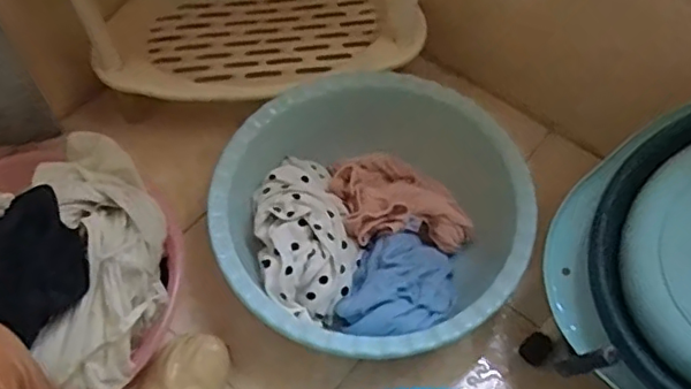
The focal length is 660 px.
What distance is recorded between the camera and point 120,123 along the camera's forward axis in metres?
0.96

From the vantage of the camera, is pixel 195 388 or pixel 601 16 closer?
pixel 195 388

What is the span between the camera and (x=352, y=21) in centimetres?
100.7

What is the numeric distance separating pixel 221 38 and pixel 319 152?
0.821 feet

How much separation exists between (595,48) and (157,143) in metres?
0.63

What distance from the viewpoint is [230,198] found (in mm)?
814

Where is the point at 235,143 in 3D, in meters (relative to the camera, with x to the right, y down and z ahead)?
(-0.139, -0.065, 0.826)

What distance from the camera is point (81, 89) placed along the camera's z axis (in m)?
1.04

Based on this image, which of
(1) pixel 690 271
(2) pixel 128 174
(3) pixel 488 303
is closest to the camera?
(1) pixel 690 271

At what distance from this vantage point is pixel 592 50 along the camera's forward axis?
2.902ft

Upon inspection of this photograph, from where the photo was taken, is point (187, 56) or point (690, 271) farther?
point (187, 56)

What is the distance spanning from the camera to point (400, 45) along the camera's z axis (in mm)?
932

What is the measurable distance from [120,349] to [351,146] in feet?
1.39

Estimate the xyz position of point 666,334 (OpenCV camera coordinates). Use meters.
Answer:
(0.306, 0.133, 0.625)

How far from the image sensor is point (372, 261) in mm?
811

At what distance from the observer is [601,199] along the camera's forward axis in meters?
0.69

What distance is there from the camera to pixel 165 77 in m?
0.96

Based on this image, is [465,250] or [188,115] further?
[188,115]

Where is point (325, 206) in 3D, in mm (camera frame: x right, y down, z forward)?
(-25, 15, 811)

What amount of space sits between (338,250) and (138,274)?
0.24 metres

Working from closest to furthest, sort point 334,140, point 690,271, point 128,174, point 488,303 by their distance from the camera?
point 690,271 < point 488,303 < point 128,174 < point 334,140

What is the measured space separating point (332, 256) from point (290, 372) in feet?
0.50

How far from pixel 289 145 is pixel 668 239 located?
1.578 feet
